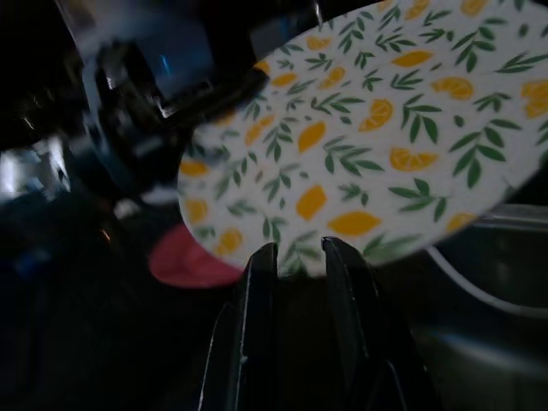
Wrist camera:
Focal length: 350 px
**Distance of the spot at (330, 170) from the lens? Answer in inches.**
6.8 inches

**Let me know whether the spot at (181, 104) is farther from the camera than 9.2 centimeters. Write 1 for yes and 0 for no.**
1

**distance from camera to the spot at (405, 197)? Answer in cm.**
14.5 centimeters

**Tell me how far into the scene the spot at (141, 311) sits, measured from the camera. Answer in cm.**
34.7 centimeters

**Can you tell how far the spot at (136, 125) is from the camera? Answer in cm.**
21.5 centimeters

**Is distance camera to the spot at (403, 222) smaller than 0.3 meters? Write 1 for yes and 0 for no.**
1

